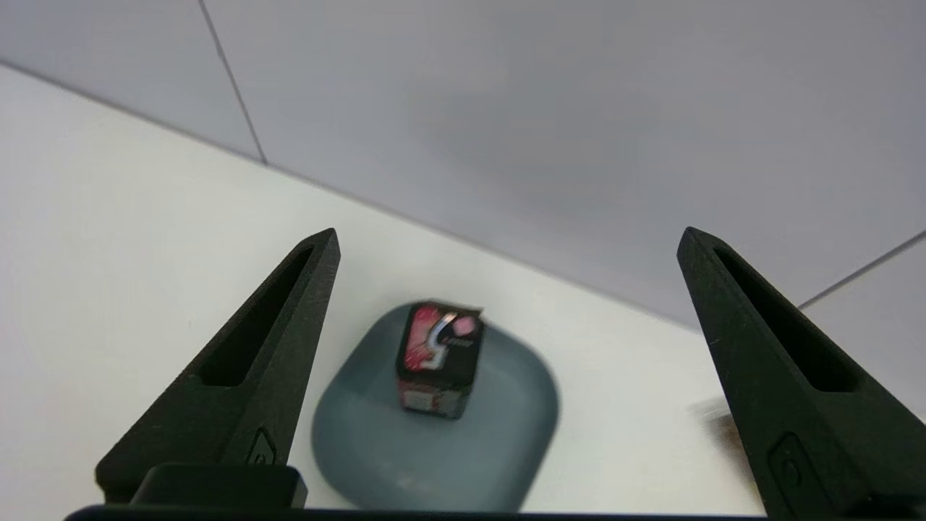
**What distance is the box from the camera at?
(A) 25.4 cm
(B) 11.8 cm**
A

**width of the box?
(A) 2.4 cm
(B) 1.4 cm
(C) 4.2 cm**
C

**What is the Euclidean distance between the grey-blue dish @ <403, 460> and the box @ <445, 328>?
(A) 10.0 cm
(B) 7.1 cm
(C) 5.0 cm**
A

